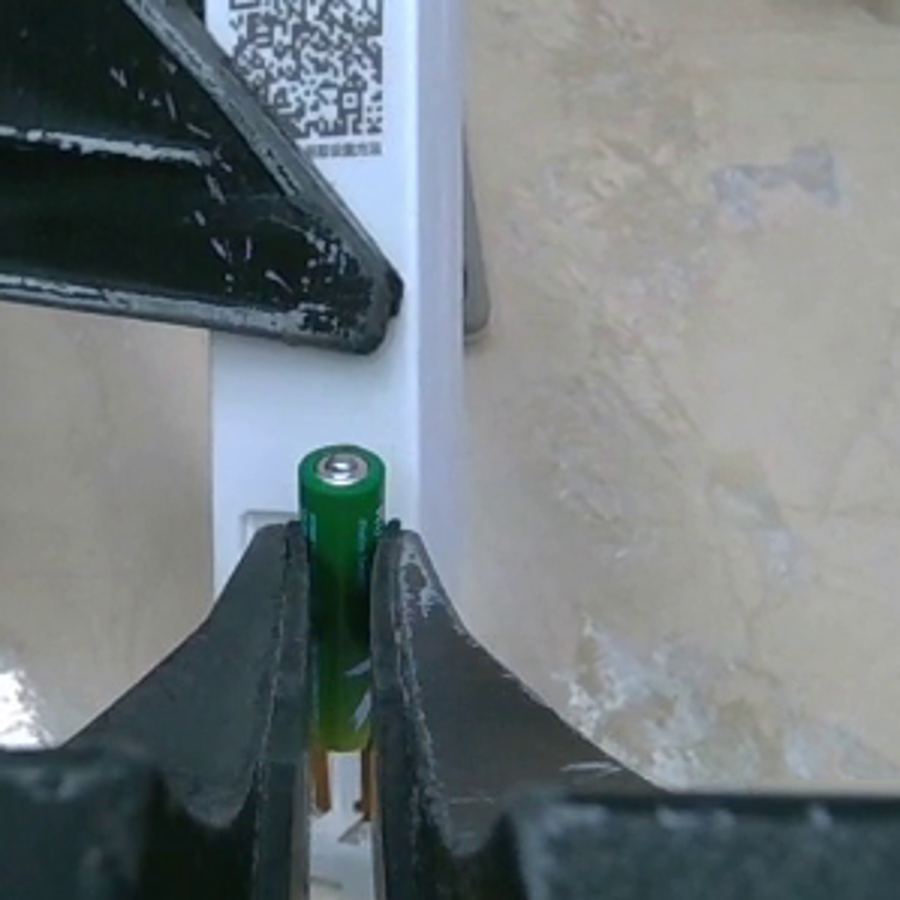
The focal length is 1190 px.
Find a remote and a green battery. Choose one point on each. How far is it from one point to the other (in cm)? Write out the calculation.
Remote: pixel (338, 185), depth: about 17.1 cm
Green battery: pixel (338, 531), depth: about 13.8 cm
Offset across the image: about 4.7 cm
Depth offset = 17.1 - 13.8 = 3.3 cm
Straight-line distance = sqrt(offset across the image^2 + depth offset^2) = sqrt(4.7^2 + 3.3^2) = 5.7 cm
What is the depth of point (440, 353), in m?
0.176
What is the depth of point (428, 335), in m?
0.171
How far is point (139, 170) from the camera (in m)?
0.175
